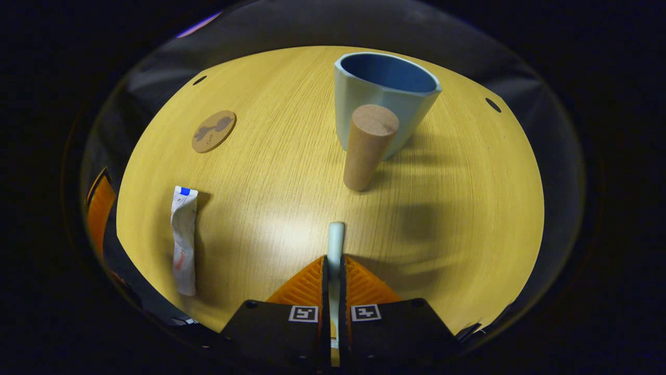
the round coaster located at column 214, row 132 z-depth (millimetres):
185
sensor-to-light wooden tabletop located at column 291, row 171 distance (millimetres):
169
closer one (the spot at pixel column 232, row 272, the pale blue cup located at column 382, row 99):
pale blue cup located at column 382, row 99
